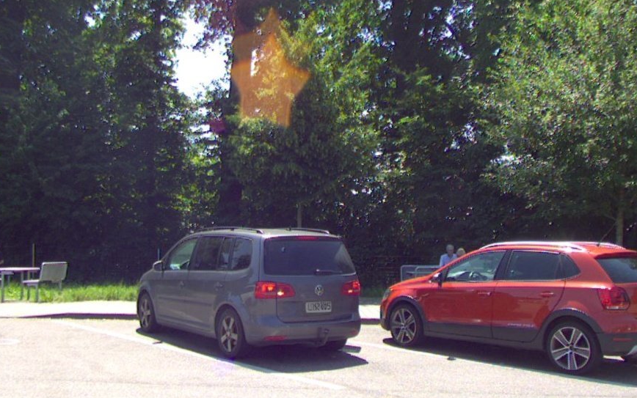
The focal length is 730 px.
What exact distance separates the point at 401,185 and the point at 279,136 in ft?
26.3

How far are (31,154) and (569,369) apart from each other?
72.3 feet

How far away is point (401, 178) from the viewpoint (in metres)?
25.1

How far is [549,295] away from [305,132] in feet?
33.1

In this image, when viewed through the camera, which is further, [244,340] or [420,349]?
[420,349]

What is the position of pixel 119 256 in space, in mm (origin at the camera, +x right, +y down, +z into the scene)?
(-8203, 2295, 29197)

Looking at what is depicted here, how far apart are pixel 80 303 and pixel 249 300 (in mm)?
7042

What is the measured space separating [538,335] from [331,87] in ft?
38.1

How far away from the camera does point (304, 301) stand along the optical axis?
8.90 metres

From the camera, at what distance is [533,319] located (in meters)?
9.10

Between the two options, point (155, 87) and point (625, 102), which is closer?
point (625, 102)

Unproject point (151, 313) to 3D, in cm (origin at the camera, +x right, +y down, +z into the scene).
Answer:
(-260, 171, 1105)

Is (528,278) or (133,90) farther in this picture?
(133,90)

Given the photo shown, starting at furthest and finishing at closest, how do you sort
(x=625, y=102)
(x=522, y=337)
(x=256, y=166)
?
(x=256, y=166) → (x=625, y=102) → (x=522, y=337)

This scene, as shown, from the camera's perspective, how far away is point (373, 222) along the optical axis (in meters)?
25.5

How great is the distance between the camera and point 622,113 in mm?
17852

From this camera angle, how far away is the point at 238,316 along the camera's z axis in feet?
29.3

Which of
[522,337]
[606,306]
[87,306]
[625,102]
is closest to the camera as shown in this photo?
[606,306]

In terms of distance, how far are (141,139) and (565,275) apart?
69.0 feet

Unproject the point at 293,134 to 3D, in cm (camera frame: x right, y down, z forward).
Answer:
(-65, -149, 1772)

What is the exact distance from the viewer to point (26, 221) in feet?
100

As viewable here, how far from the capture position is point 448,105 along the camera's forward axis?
26.7 metres

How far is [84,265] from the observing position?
2732cm
